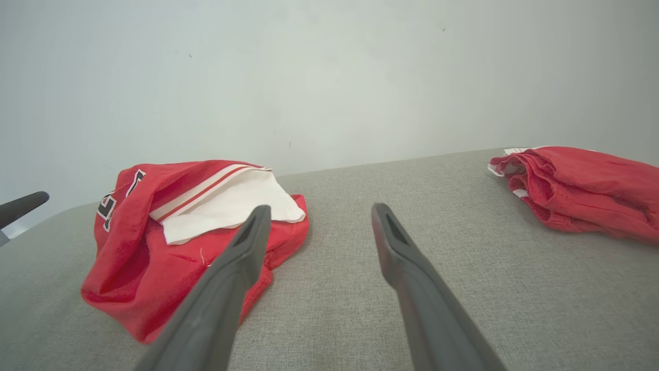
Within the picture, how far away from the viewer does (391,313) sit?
7.27 inches

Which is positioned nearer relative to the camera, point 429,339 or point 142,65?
point 429,339

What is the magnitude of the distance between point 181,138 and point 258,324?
0.590m

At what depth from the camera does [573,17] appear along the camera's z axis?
43.8 cm

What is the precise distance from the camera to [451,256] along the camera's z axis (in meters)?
0.218

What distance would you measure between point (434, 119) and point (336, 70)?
243 mm

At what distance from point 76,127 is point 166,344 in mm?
894

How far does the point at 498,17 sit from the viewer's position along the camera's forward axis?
45.6 centimetres

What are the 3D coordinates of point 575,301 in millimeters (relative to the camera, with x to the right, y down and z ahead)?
(176, 83, 169)

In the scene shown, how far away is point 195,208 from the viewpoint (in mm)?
241

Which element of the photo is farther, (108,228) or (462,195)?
(462,195)

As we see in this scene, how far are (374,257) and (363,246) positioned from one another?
17 millimetres

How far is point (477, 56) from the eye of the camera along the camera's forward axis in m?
0.492

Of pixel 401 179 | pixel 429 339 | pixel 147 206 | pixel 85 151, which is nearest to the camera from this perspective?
pixel 429 339

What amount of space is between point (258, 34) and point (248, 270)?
558mm

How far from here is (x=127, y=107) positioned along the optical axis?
0.609 metres

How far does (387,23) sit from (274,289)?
507mm

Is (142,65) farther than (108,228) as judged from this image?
Yes

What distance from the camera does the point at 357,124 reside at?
58.3cm

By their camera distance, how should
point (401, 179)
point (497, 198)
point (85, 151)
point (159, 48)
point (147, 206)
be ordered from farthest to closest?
point (85, 151) → point (159, 48) → point (401, 179) → point (497, 198) → point (147, 206)

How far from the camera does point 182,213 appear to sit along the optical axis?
230 mm

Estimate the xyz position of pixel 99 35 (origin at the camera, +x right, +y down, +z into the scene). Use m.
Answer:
(-0.510, -0.336, 0.534)

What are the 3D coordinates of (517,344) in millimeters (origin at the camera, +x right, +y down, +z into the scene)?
(121, 102, 154)
